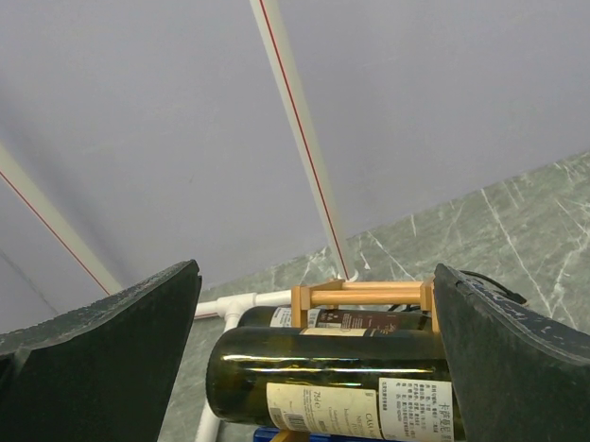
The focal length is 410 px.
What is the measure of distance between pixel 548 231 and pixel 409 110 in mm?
305

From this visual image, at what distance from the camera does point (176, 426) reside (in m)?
0.568

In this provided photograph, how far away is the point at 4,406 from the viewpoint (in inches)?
2.56

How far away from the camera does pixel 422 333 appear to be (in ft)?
0.936

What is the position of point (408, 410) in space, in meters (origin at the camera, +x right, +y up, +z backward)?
(0.072, -0.119, -0.248)

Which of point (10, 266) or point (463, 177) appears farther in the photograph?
point (463, 177)

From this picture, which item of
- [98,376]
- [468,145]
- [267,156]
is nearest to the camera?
[98,376]

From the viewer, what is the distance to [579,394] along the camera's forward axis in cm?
5.9

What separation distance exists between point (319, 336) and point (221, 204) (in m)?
0.439

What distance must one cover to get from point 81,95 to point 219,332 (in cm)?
40.4

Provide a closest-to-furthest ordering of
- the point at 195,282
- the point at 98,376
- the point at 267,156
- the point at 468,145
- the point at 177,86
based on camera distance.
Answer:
the point at 98,376 < the point at 195,282 < the point at 177,86 < the point at 267,156 < the point at 468,145

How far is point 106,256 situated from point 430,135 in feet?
1.940

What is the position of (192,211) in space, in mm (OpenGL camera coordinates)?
(-168, 16, -696)

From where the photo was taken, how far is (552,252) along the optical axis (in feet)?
1.976

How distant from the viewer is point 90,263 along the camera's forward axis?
638mm

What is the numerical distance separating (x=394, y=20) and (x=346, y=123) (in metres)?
0.165

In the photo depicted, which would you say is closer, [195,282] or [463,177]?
[195,282]

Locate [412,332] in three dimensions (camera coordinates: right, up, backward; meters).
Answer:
(0.085, -0.081, -0.287)

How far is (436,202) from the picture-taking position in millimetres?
773

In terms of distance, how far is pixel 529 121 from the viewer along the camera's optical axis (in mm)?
711

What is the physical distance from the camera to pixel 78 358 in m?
0.082

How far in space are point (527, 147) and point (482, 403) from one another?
77.9 centimetres

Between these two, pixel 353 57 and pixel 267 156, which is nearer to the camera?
pixel 353 57
